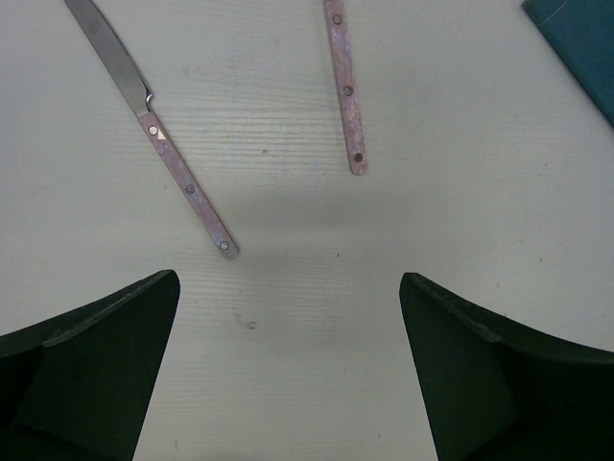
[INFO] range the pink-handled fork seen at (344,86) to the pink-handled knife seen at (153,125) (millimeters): 134
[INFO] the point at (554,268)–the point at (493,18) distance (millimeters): 192
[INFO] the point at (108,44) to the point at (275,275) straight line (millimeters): 192
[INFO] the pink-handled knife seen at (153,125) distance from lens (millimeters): 255
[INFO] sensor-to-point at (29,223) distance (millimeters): 261
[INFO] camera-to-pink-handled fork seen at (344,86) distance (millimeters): 257
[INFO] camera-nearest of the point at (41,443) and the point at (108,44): point at (41,443)
